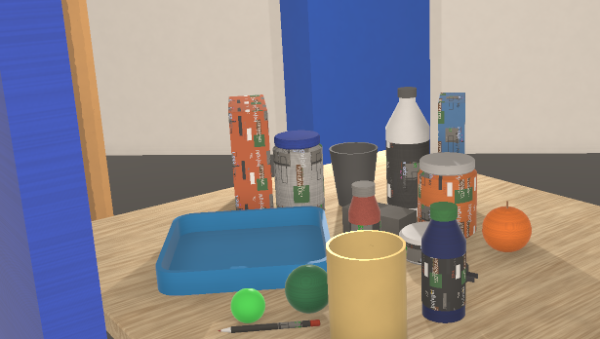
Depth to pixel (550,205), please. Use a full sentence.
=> The camera's distance to pixel (550,205) comes out to 115.5 centimetres.
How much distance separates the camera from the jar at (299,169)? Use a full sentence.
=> Seen from the camera, the jar at (299,169) lies at a depth of 111.4 centimetres.
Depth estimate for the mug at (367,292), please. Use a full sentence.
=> The mug at (367,292) lies at roughly 72.2 centimetres from the camera.
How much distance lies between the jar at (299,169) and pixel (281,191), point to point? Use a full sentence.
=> distance from the jar at (299,169) to pixel (281,191) is roughly 5.0 centimetres
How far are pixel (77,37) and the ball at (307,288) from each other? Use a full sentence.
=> The segment joining pixel (77,37) and the ball at (307,288) has a length of 176.8 centimetres.
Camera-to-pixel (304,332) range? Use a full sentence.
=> The distance between the lens and pixel (304,332) is 79.8 centimetres.
